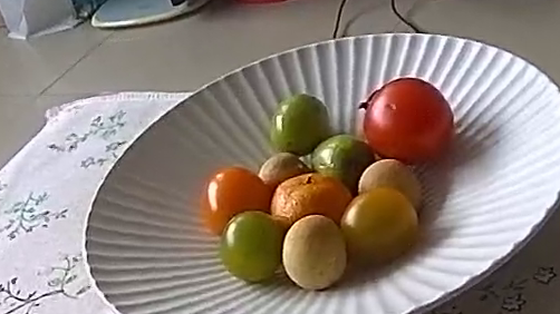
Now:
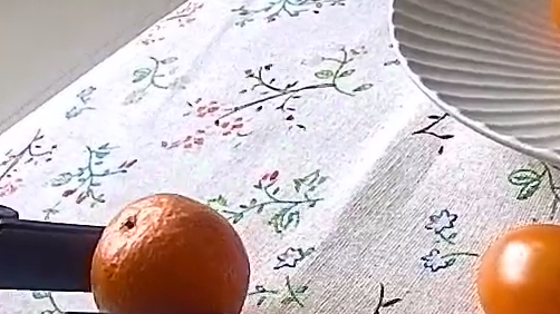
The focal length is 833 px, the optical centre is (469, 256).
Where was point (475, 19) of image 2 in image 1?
[149, 230]
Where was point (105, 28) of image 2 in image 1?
out of view
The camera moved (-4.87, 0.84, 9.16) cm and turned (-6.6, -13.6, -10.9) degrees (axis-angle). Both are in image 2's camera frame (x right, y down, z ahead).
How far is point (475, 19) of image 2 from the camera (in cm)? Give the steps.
Same point in image 1: (149, 230)
Lens distortion: too large to triangulate
Depth by eye ≈ 26.3 cm
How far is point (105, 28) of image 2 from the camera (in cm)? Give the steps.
Same point in image 1: out of view, so can't triangulate
Depth by eye ≈ 112.8 cm
